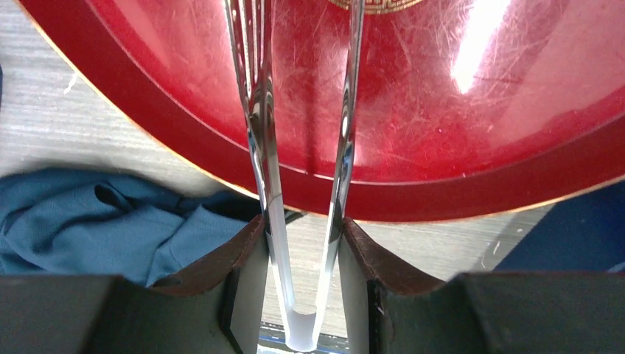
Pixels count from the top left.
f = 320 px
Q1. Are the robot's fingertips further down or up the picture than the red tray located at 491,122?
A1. down

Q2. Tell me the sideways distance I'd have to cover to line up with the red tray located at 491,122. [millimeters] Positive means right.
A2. +95

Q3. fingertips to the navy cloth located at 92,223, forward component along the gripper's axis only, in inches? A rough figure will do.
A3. 2

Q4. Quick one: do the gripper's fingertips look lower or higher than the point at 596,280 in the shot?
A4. higher

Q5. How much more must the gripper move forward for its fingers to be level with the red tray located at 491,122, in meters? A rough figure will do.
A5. 0.04

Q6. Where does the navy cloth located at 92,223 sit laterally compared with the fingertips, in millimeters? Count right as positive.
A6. -171

